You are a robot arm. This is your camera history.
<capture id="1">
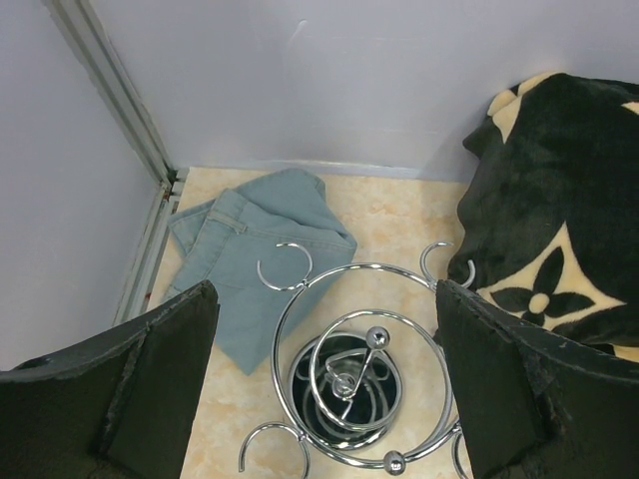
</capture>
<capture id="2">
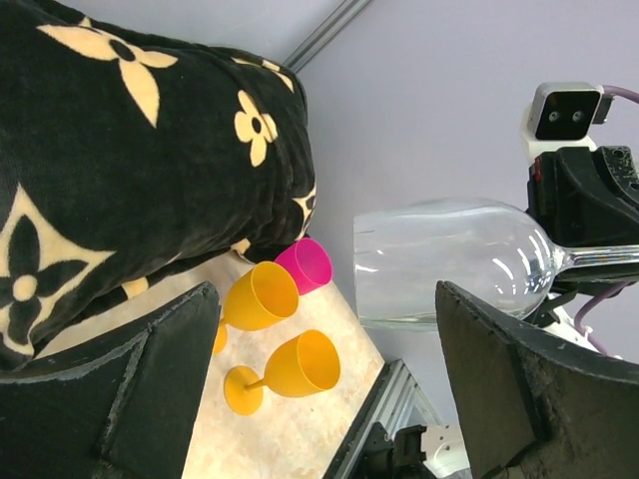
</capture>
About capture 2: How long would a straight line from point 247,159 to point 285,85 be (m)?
Looks like 0.225 m.
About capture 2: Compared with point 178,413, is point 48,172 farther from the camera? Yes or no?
Yes
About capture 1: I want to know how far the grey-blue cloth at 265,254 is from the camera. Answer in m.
Looks like 0.550 m.
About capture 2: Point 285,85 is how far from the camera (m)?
Estimated at 0.707 m.
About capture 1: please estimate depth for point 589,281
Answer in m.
It's about 0.410 m away.
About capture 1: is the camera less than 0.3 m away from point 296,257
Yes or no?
No
